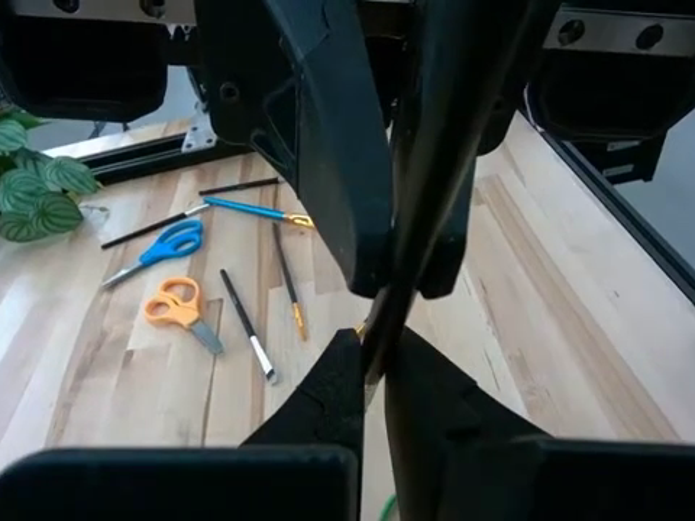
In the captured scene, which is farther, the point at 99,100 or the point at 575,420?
the point at 575,420

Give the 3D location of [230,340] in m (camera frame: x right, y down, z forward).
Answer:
(-0.100, 0.069, 0.395)

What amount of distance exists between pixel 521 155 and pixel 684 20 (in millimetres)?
429

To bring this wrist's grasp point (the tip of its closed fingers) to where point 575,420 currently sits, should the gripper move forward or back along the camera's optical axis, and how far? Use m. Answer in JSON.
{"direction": "forward", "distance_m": 0.189}

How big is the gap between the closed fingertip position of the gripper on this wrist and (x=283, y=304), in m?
0.315

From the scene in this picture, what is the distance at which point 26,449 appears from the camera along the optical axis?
1.138 ft

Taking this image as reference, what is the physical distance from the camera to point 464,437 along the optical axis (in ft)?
0.195

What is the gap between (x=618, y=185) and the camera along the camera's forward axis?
2.414 feet

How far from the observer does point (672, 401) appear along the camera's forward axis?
0.298 meters

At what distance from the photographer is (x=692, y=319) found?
33.9 cm

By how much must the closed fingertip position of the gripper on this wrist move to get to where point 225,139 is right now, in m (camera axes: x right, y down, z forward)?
(-0.036, -0.051, 0.010)

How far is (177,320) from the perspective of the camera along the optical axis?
416 millimetres

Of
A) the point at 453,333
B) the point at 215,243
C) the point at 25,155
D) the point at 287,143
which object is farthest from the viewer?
the point at 25,155

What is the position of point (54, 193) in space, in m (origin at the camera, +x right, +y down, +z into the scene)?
(-0.352, -0.081, 0.542)

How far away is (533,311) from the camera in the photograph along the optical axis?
36.6cm

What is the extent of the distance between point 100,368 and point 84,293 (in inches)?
4.70

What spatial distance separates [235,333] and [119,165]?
1.306ft

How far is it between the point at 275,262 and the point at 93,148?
47.5 centimetres

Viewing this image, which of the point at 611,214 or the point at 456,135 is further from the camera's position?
the point at 611,214

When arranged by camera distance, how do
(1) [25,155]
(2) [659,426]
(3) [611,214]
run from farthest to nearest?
(1) [25,155] → (3) [611,214] → (2) [659,426]

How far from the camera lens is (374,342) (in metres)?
0.086

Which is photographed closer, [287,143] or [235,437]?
[287,143]

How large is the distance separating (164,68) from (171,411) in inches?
11.53

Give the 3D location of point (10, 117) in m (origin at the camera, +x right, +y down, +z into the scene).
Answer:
(-0.417, -0.177, 0.555)

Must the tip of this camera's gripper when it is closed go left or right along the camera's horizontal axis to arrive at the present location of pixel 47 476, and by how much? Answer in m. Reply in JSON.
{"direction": "left", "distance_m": 0.027}

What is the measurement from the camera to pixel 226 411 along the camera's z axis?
0.344 m

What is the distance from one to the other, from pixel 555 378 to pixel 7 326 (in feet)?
1.669
